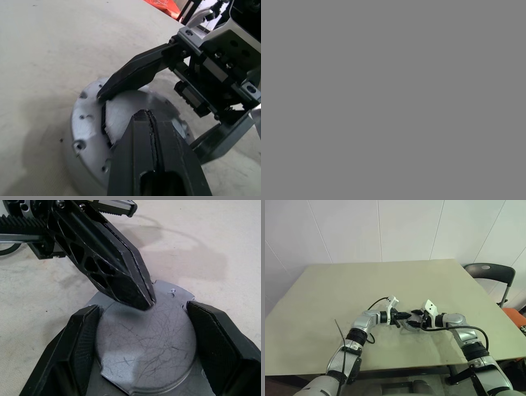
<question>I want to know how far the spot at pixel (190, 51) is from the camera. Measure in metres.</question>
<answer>0.132 m.</answer>
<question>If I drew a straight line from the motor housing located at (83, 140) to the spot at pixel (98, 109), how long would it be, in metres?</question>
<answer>0.025 m.</answer>
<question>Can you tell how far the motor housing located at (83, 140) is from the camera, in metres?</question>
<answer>0.101 m.</answer>
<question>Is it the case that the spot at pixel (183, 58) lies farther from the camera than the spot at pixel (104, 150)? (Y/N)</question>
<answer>Y.</answer>
